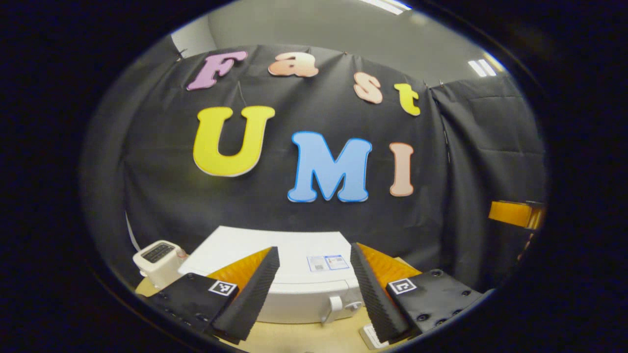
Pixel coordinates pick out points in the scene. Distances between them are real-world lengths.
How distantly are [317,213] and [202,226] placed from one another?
480mm

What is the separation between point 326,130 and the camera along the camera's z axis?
63.3 centimetres

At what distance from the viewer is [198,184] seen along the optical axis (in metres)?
0.48

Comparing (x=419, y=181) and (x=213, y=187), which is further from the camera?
(x=419, y=181)

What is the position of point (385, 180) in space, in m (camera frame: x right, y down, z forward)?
(0.341, 0.003, 0.699)

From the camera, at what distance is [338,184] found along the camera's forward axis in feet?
2.17

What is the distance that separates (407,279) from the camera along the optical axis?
0.06 metres

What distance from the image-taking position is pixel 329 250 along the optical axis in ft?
1.27

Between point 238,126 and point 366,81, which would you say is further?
point 366,81

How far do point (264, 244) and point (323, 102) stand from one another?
0.67 metres

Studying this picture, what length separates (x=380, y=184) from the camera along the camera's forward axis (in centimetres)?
69.1

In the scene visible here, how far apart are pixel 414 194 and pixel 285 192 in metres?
0.69

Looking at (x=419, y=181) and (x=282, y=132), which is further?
(x=419, y=181)

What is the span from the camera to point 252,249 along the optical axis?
0.35 metres

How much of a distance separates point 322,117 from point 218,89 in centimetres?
51.6

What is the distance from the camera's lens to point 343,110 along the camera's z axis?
2.150 ft

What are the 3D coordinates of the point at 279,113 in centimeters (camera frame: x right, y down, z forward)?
(-14.1, -30.7, 58.3)
